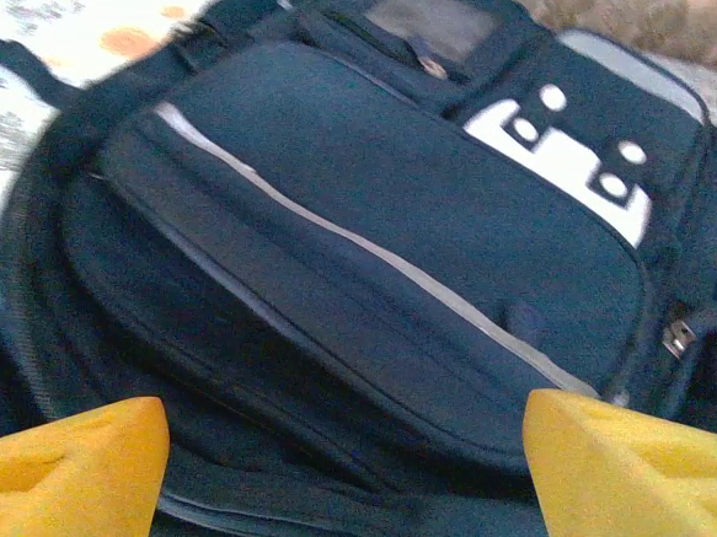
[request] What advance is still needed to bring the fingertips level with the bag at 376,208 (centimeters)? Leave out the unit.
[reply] 13.6
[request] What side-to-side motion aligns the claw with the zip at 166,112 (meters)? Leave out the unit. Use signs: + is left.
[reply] 0.083
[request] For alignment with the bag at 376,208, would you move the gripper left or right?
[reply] right
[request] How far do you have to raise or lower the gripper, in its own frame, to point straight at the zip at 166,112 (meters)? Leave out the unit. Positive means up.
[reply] 0.028
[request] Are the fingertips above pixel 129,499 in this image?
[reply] yes
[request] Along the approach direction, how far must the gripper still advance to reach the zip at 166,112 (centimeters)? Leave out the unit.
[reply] 16.3
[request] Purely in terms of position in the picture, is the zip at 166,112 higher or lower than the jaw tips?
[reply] higher
